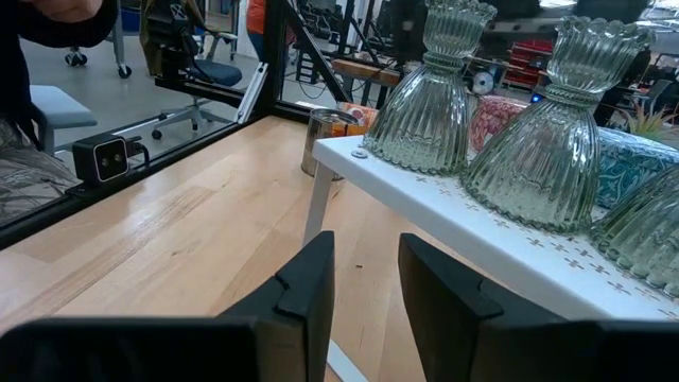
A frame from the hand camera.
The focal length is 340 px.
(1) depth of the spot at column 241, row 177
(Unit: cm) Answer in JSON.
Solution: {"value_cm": 48.6}
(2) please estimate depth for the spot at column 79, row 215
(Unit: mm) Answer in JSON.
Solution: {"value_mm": 346}
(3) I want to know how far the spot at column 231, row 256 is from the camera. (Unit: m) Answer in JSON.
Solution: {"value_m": 0.337}
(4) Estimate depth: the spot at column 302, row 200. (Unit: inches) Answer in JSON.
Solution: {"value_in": 18.2}
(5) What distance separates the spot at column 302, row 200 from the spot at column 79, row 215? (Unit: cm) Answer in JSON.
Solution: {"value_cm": 24.6}
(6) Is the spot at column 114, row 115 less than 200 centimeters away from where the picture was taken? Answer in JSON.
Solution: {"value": false}
